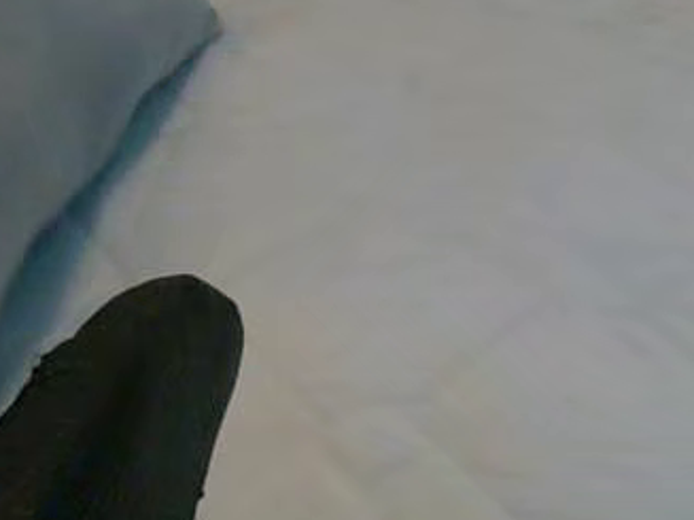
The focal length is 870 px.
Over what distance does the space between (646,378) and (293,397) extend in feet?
0.439

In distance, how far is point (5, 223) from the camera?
35.7 cm

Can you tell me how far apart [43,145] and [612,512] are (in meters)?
0.275

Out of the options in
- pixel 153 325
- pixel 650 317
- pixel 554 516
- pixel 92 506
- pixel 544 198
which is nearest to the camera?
pixel 92 506

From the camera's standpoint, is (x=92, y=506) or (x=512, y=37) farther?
(x=512, y=37)

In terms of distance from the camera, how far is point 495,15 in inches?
22.15

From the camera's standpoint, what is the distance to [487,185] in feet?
1.379

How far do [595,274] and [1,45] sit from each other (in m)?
0.263

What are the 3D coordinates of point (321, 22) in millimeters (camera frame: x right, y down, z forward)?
(-15, -155, 572)

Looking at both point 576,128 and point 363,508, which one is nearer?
point 363,508

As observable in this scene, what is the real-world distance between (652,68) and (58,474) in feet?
1.607

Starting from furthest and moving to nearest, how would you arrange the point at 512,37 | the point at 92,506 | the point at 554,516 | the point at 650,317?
the point at 512,37 > the point at 650,317 > the point at 554,516 > the point at 92,506

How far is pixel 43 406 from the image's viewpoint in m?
0.074

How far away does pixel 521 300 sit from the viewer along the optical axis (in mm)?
357

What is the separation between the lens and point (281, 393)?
332 millimetres

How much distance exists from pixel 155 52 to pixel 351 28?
137mm

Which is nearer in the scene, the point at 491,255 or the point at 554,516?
the point at 554,516

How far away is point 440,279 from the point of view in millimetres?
371

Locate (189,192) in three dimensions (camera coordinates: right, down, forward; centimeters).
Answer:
(-7.6, -3.3, 43.6)

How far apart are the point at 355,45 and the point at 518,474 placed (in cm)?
32.5

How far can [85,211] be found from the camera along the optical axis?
431 mm

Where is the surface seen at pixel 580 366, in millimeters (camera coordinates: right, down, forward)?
(90, 41, 327)

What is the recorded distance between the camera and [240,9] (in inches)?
23.39
